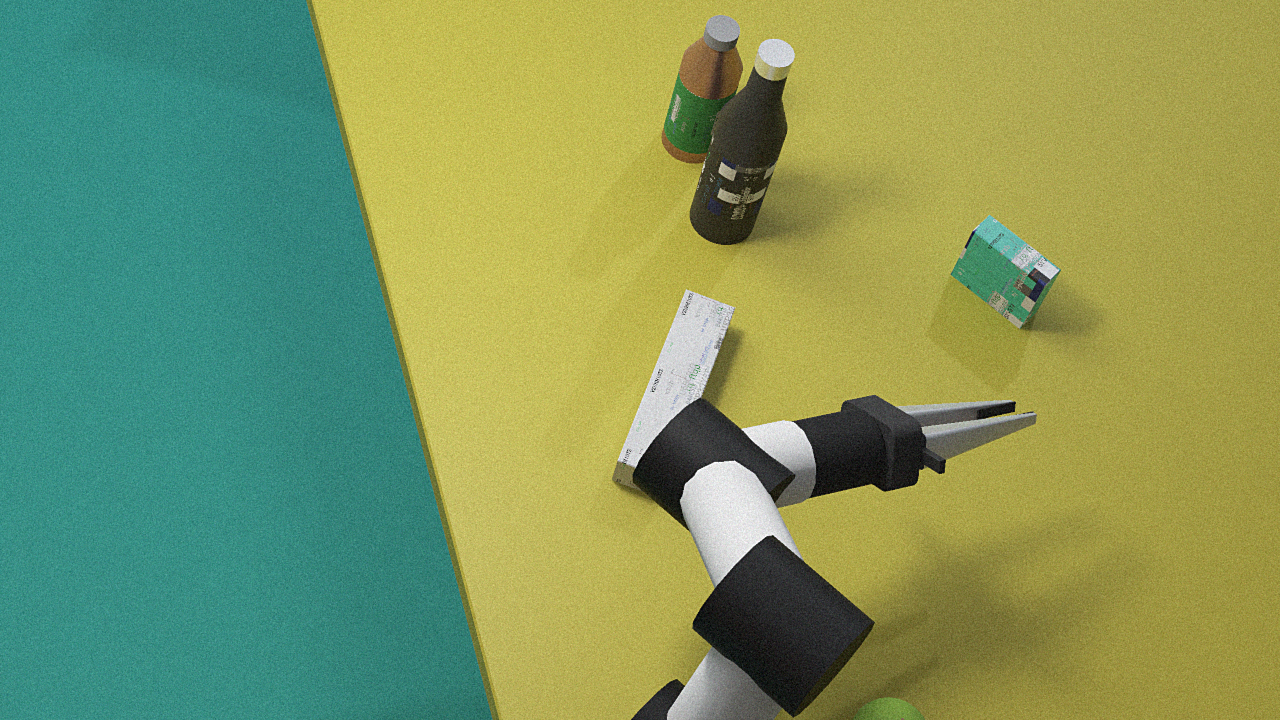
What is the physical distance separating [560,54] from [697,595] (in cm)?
56.5

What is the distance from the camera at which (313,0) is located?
194.0cm

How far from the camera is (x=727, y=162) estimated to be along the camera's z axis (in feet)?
5.815

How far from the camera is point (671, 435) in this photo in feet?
4.927

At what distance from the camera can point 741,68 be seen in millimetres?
1830

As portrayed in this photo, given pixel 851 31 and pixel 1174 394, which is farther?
pixel 851 31

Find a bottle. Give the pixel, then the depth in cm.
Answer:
(702, 90), 182.2 cm

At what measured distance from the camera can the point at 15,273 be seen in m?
2.758

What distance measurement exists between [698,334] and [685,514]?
1.016 ft

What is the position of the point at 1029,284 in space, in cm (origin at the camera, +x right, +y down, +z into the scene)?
(34.2, -6.6, 182.3)

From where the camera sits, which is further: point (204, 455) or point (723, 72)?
point (204, 455)

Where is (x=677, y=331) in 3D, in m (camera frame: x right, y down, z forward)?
(0.032, -0.024, 1.768)

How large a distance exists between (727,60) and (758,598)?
0.625 m

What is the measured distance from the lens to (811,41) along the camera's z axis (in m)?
2.013

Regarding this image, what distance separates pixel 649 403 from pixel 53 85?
1.526m

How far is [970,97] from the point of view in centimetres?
200.7

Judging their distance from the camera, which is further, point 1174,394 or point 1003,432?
point 1174,394

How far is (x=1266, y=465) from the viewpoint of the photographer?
1835mm
